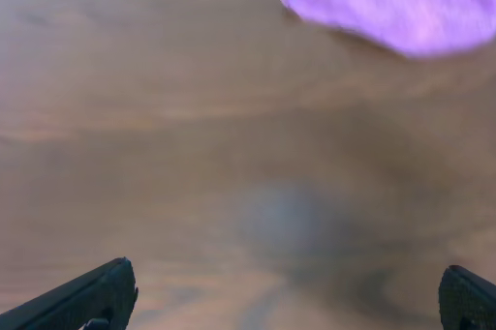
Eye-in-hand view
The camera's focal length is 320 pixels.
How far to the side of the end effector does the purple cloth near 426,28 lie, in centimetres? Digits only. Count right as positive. 16.8
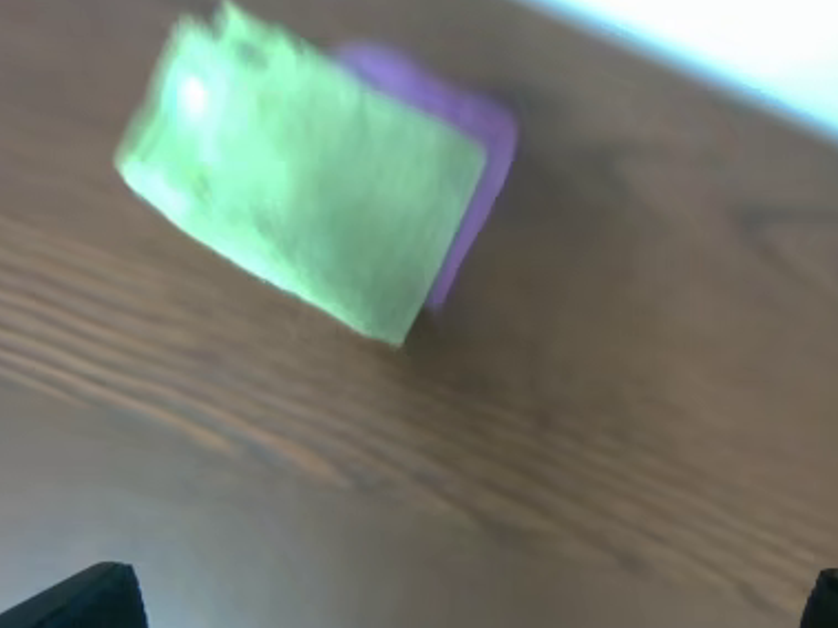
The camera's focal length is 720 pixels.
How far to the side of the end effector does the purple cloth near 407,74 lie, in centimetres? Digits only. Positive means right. -3.4
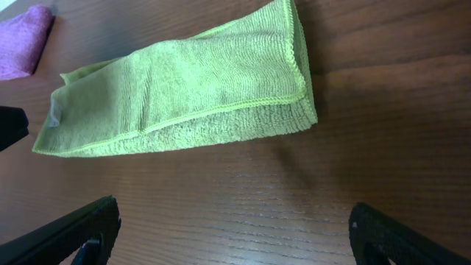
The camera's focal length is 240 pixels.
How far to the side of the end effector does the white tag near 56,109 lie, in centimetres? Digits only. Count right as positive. -20.3
